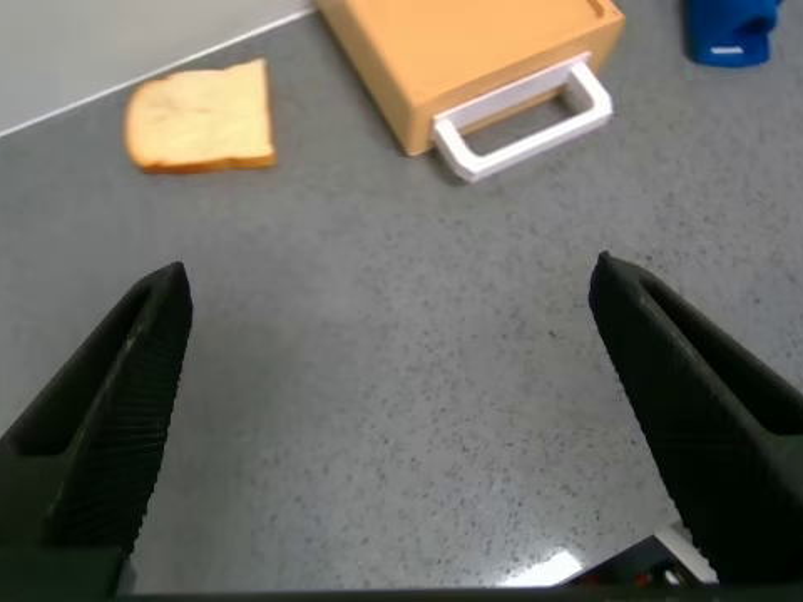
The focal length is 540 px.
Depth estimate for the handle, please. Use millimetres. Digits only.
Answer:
436
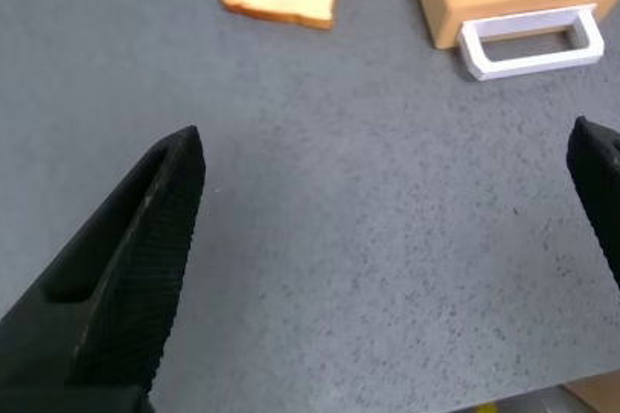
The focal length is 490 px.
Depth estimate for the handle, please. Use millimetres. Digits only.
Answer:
531
